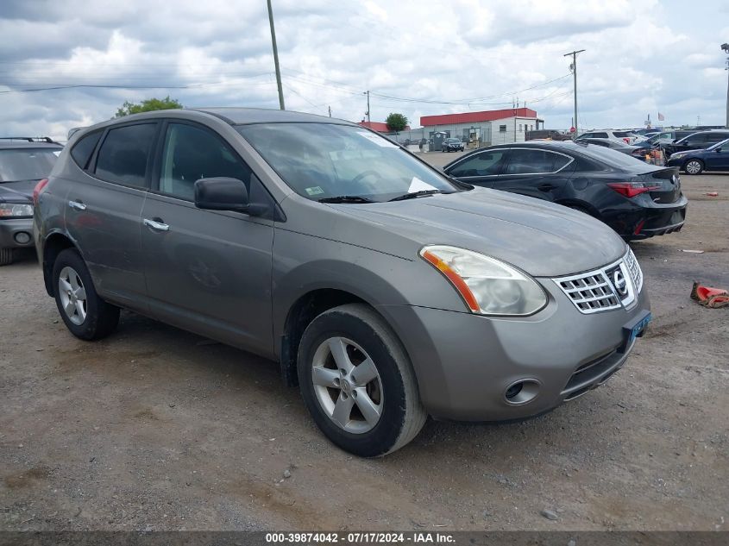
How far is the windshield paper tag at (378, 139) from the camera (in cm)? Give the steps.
Opposite edges: (357, 133), (398, 146)
Physical size: about 30.8 cm
Size in the image = sqrt((398 - 357)^2 + (146 - 133)^2) = 43 px
Focal length: about 660 px
Distance = focal length * physical size / size in the image = 660 * 30.8 / 43 = 472.7 cm
